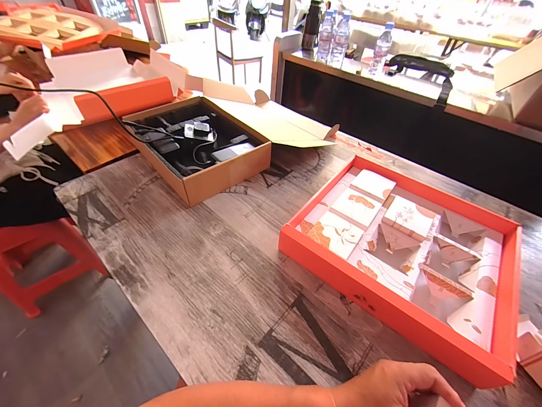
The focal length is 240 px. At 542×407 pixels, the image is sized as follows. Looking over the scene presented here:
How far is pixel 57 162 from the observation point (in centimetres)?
104.2

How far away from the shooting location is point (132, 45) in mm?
1230

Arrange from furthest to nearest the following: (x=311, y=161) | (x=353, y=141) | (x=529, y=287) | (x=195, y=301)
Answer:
1. (x=353, y=141)
2. (x=311, y=161)
3. (x=529, y=287)
4. (x=195, y=301)

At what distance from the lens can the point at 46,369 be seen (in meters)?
0.921

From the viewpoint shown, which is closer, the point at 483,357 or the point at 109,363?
the point at 483,357

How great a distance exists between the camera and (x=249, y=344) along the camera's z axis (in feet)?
1.220

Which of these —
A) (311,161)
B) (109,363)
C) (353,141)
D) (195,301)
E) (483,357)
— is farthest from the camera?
(109,363)

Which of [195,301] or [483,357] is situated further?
[195,301]

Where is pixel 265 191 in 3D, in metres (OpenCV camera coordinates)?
(-0.015, -0.032, 0.618)

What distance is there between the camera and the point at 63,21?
1.220 meters

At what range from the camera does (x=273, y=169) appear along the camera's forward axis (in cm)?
68.2

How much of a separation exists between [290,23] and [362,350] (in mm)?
2666

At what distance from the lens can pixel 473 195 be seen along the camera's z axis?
64.5 centimetres

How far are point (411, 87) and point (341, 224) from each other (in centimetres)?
88.1

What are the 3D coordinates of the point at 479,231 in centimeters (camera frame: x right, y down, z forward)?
(44.9, 6.1, 51.0)

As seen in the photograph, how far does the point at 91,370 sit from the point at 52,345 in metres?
0.221

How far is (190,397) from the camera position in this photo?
0.272 meters

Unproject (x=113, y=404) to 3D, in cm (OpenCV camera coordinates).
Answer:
(-57.2, 73.0, 85.8)

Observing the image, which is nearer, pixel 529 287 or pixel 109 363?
pixel 529 287

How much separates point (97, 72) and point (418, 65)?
1.463 m

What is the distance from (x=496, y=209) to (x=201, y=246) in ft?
2.452

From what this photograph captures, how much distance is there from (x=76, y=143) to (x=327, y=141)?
80.3 centimetres

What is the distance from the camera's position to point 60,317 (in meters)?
1.054
